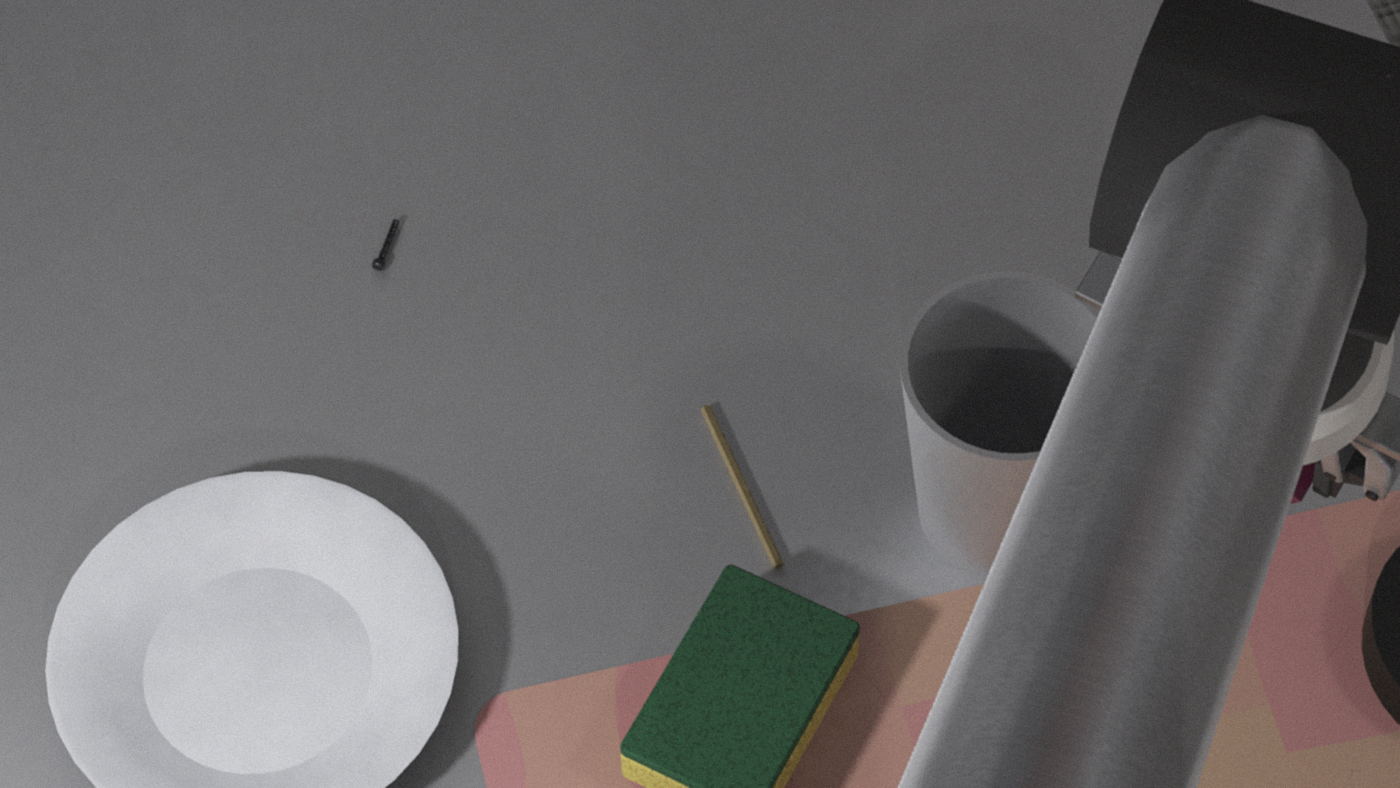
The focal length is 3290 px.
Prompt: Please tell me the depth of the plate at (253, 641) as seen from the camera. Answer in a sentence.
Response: From the lens, the plate at (253, 641) is about 1.3 metres away.

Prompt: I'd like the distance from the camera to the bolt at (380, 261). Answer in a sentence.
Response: The distance from the camera to the bolt at (380, 261) is 1.4 metres.

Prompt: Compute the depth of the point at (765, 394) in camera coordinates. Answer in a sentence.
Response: Measured from the camera, the point at (765, 394) is 1.4 metres away.

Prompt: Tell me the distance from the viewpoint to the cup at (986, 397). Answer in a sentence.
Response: The cup at (986, 397) has a depth from the camera of 1.3 metres.

